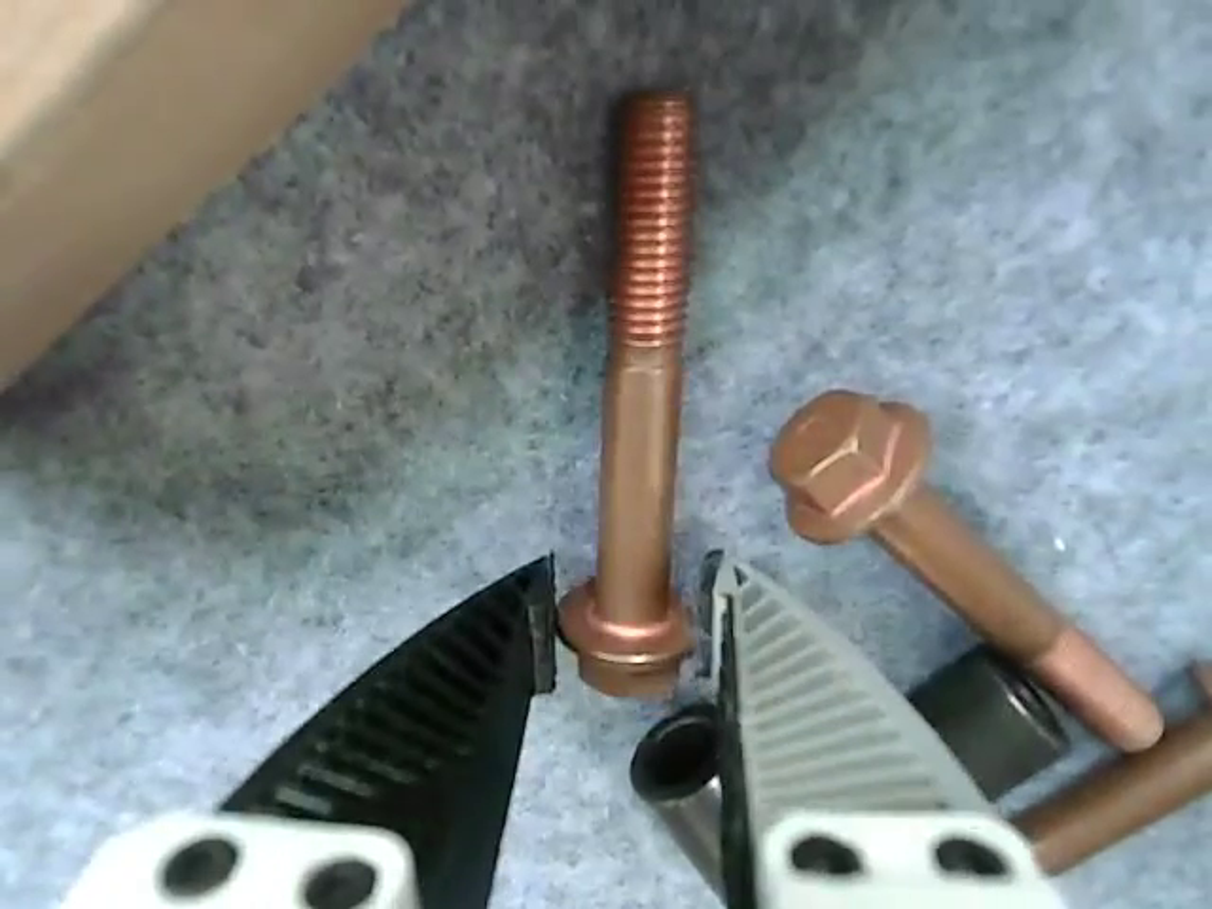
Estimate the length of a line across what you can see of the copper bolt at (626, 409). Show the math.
Real size ≈ 7.1 cm
Edge pixels: (624, 695), (629, 99)
Size in pixels = √((629 - 624)² + (695 - 99)²) = 596 px
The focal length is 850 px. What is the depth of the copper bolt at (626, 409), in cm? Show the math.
Distance = focal length · real size / size in pixels = 850 · 7.1 / 596 = 10.1 cm
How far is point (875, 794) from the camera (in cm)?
8.1
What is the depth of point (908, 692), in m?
0.130
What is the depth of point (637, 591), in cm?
10.8
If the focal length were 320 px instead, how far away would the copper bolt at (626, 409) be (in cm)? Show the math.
Distance = focal length · real size / size in pixels = 320 · 7.1 / 596 = 3.8 cm
